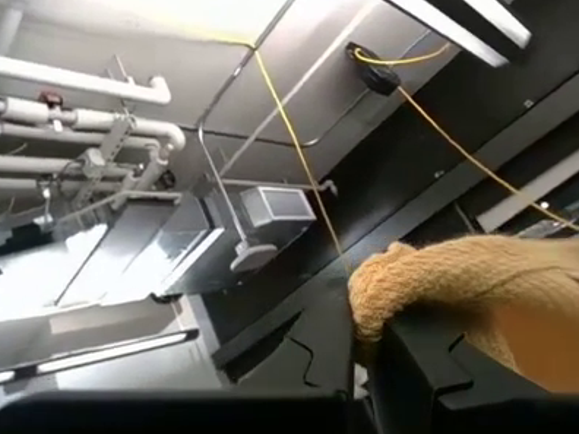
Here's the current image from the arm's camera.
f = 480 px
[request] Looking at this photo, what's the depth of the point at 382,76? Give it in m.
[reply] The point at 382,76 sits about 2.903 metres away.
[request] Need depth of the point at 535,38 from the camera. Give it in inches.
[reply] 120.9 inches or so.
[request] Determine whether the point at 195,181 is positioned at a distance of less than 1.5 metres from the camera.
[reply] nope
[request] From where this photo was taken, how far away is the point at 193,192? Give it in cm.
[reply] Roughly 341.0 centimetres from the viewpoint.
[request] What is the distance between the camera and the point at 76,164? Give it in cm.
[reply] About 242.4 centimetres.
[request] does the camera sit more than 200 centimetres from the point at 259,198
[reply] yep
